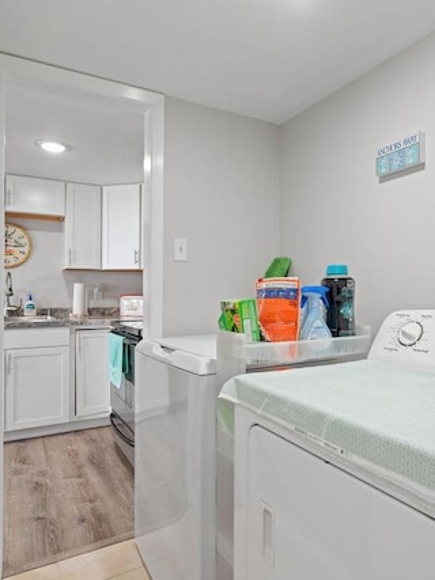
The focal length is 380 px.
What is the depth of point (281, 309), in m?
1.29
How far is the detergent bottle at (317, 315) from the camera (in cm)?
133.0
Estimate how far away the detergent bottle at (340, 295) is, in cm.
142.0
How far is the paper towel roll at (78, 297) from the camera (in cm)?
390.8
